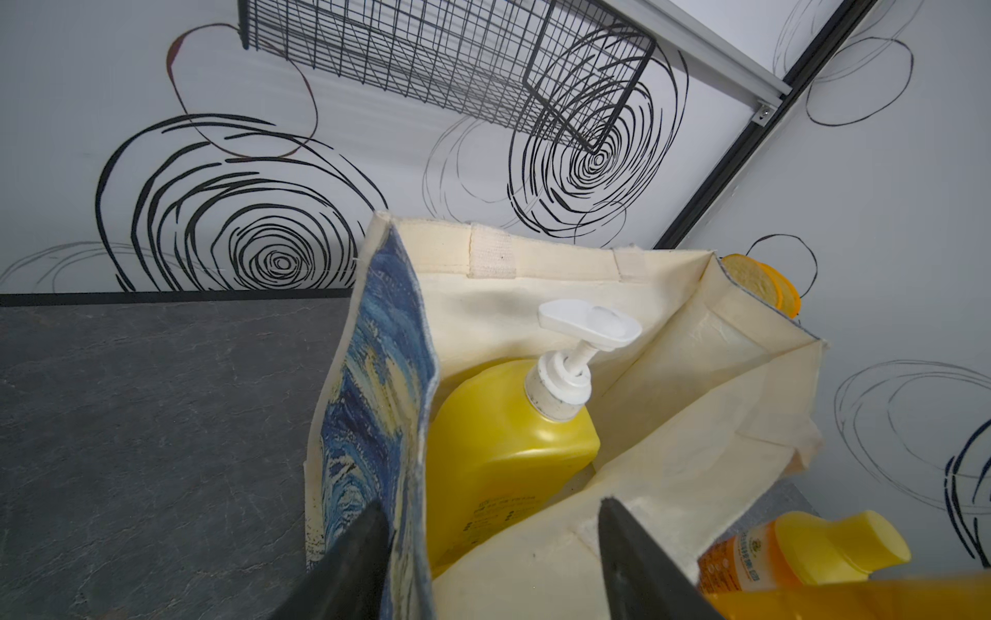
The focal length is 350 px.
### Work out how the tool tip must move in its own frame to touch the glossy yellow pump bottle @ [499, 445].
Right: 0.2 inches, then down: 2.5 inches, then forward: 3.3 inches.

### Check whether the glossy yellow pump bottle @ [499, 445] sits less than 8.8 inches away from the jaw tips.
Yes.

